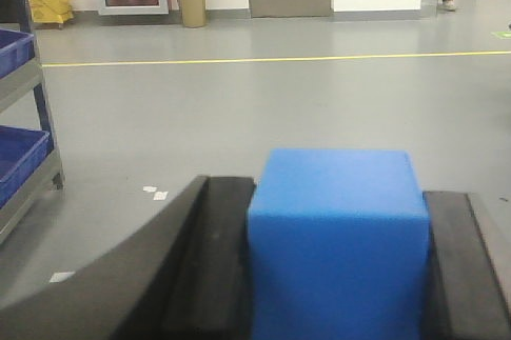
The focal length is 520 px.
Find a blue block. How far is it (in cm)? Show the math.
Location: (338, 217)
Edge pixels: (250, 256), (425, 258)
Size in pixels = √((425 - 250)² + (258 - 256)²) = 175 px
Physical size ≈ 3.2 cm
Distance from the camera = focal length × physical size / size in pixels = 520 × 3.2 / 175 = 9.5 cm
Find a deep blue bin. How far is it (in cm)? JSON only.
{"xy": [15, 42], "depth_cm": 180.2}
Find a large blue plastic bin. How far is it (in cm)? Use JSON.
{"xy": [22, 145], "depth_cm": 197.4}
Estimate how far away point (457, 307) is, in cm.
8.0
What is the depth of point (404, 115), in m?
2.850
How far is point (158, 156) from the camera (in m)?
2.411
